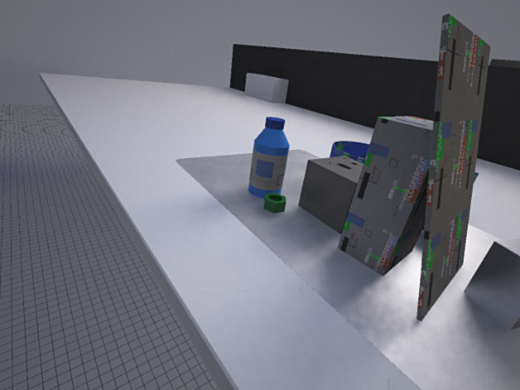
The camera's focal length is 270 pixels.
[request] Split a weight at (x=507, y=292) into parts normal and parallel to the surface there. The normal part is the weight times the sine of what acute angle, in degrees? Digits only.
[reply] 0
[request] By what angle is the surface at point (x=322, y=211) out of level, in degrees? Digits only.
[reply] 90
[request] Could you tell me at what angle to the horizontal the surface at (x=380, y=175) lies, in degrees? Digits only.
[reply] 90
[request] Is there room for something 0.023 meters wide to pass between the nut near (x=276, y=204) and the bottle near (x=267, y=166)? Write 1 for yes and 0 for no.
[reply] 0
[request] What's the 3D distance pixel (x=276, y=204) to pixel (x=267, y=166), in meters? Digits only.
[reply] 0.064
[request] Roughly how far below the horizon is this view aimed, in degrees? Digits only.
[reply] 25
